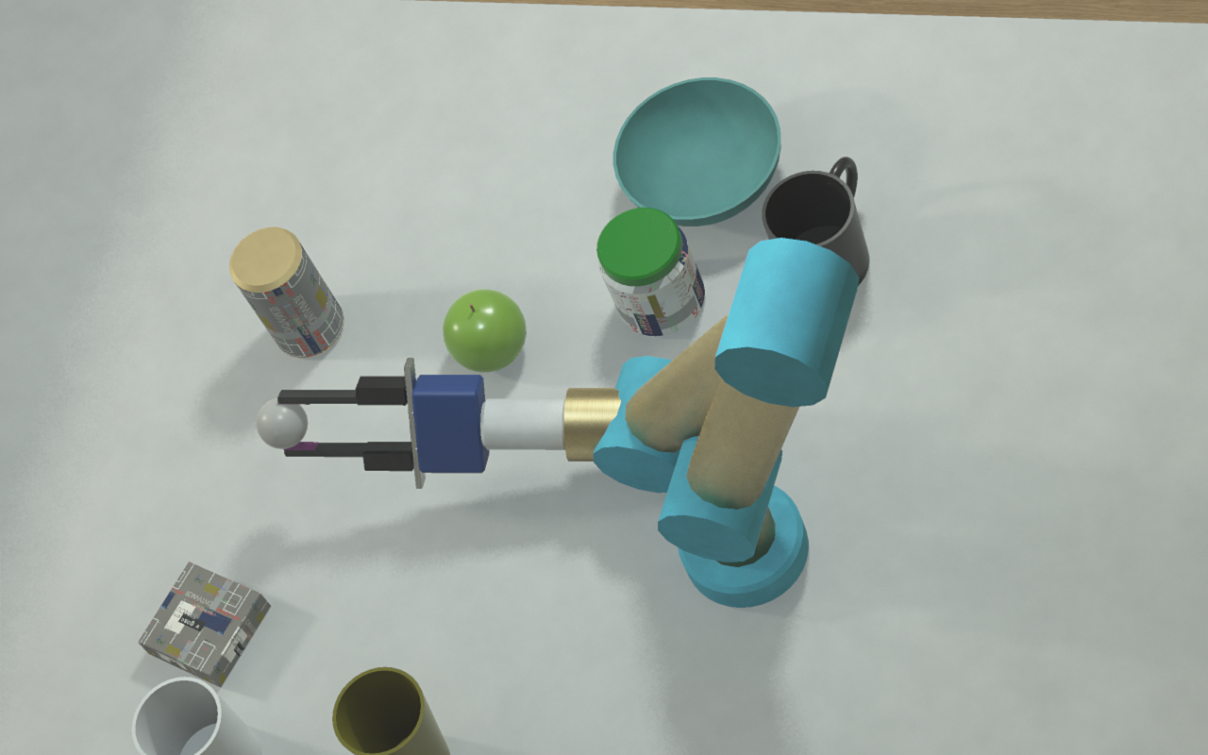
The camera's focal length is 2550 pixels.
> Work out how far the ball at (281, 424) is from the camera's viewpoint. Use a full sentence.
The photo places the ball at (281, 424) at a depth of 2.11 m.
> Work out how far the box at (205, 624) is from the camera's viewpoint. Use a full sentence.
The photo places the box at (205, 624) at a depth of 2.14 m.
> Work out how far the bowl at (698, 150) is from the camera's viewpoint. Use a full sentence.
The photo places the bowl at (698, 150) at a depth of 2.29 m.
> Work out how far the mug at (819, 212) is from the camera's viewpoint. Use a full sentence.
The photo places the mug at (819, 212) at a depth of 2.20 m.
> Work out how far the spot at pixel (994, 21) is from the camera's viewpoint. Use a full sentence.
The photo places the spot at pixel (994, 21) at a depth of 2.29 m.
